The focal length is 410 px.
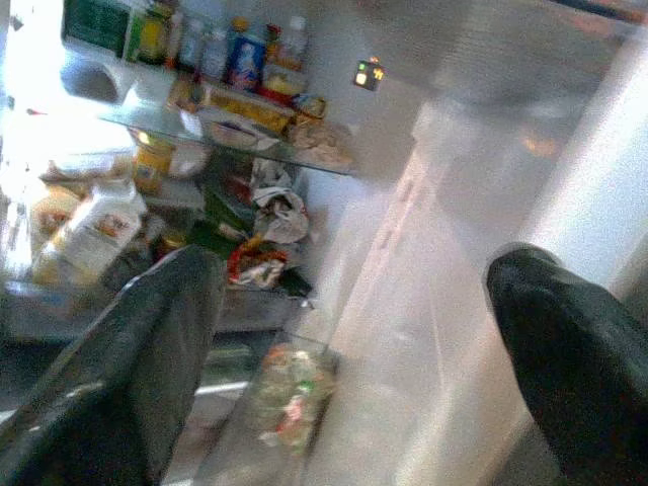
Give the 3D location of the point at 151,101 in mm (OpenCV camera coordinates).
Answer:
(-269, -218, 644)

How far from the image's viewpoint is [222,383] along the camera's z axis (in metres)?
0.66

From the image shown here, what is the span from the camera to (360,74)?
0.71 meters

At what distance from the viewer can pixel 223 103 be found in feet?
2.19

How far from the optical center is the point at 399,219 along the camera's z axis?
0.60m

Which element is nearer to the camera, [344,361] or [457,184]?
[457,184]

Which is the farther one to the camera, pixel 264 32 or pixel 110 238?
pixel 264 32

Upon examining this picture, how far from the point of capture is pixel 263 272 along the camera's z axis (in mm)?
720

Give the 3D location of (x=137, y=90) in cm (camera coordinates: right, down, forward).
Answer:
(-28.1, -22.8, 62.1)

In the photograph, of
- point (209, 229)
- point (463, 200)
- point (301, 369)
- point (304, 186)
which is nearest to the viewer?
point (463, 200)

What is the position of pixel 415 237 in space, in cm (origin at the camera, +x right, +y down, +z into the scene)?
(13.0, -0.3, 56.3)

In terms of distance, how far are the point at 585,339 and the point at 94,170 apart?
60.6 cm

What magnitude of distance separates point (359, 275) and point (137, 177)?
0.38 metres

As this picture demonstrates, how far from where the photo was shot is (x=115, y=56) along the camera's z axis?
0.48m

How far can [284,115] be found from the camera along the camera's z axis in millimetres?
714

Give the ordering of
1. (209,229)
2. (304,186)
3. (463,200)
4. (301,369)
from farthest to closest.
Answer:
1. (304,186)
2. (209,229)
3. (301,369)
4. (463,200)

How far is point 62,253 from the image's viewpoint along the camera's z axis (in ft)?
1.81

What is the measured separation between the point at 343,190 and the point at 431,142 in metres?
0.20

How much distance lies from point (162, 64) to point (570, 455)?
713 mm

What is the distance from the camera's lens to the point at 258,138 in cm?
58.2

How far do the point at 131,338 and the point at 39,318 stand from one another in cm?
63.5

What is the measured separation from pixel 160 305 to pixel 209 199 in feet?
2.19
